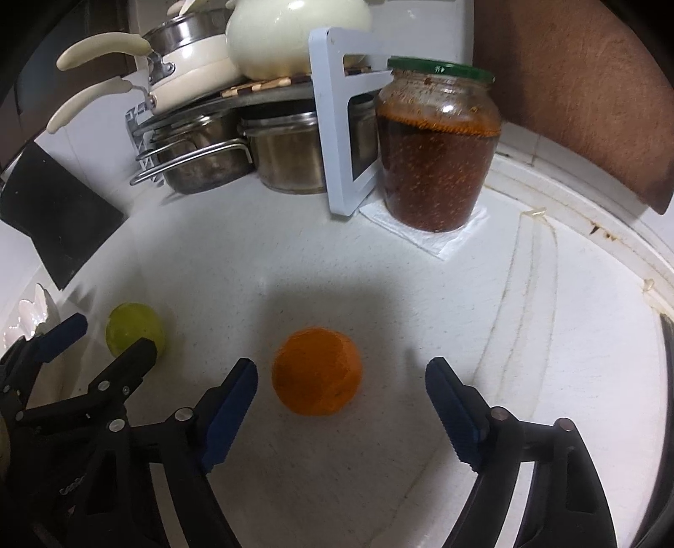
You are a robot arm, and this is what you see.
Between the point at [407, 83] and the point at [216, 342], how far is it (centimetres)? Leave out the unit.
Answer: 22.5
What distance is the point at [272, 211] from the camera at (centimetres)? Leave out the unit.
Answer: 25.9
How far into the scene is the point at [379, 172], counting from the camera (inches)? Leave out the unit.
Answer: 10.0
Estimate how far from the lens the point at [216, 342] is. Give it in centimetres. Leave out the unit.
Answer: 16.5
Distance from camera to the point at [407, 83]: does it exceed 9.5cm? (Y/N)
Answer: Y
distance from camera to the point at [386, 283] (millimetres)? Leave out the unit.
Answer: 187
